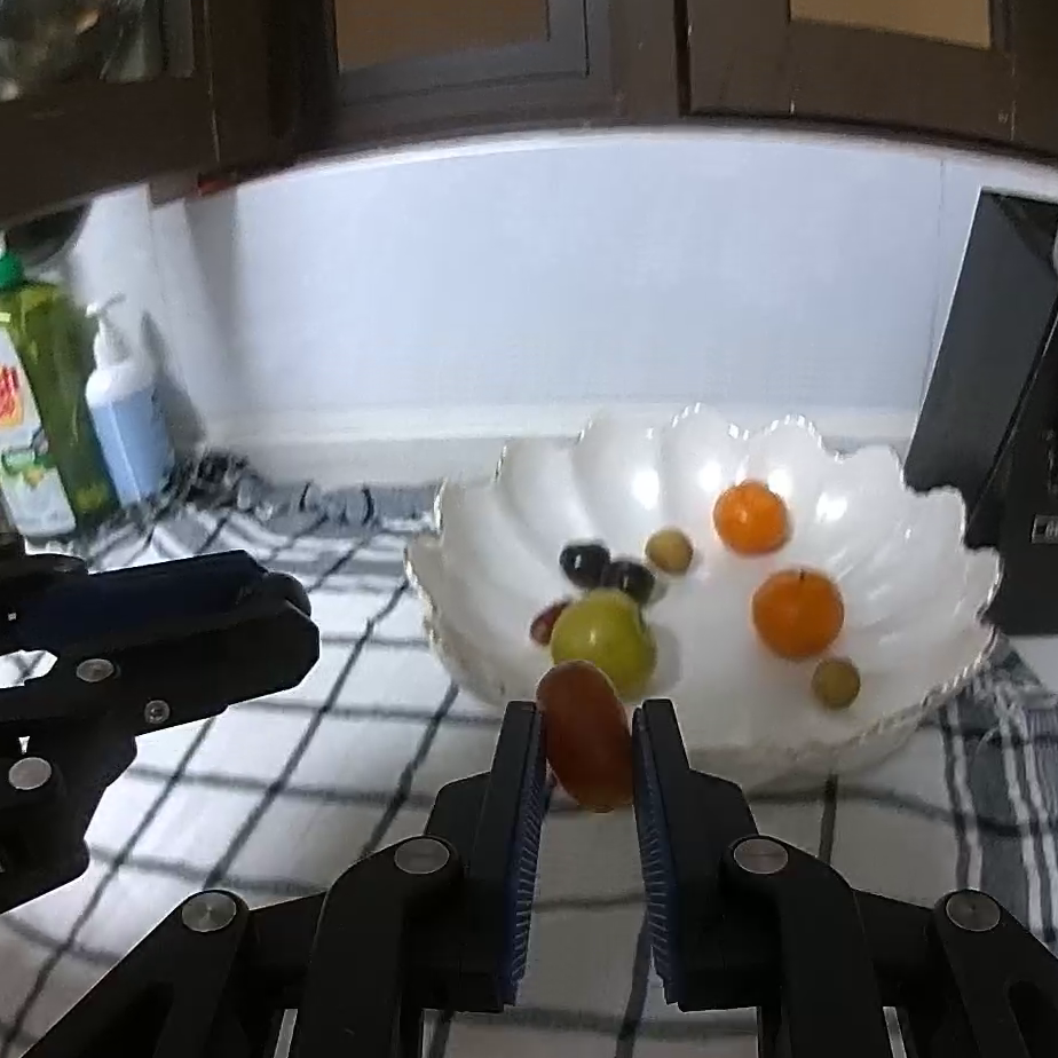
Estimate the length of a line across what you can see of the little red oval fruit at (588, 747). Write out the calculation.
Real size ≈ 2.9 cm
Opposite edges: (572, 661), (601, 811)
Apparent size = √((601 - 572)² + (811 - 661)²) = 153 px
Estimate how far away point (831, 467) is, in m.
0.415
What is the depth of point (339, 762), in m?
0.302
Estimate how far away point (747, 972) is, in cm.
6.7
